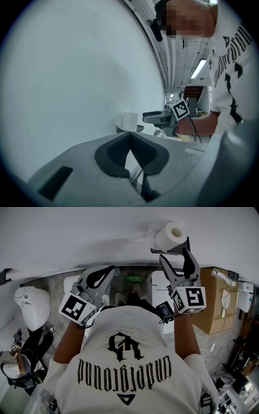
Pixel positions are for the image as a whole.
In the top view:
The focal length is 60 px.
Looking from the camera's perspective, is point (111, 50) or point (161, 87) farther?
point (161, 87)

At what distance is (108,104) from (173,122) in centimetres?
28.9

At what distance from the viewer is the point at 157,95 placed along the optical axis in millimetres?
1359

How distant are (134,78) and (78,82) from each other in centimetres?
38.3

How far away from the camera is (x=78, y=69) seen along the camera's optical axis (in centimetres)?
15.9

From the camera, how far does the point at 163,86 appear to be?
3.12 m

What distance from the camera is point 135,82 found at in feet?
1.56

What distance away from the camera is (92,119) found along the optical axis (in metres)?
0.21

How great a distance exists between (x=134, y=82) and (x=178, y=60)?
2284 mm

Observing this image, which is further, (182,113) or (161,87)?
(161,87)

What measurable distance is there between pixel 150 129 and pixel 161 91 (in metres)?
1.62

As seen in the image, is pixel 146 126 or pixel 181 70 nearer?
pixel 146 126

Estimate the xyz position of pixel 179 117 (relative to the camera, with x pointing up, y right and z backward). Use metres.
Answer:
(-0.058, 0.186, -0.189)

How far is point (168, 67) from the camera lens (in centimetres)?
152.6

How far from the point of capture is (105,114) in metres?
0.27

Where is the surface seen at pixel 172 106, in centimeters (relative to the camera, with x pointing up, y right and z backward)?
(-1.7, 16.0, -20.0)

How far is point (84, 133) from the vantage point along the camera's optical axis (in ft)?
0.60
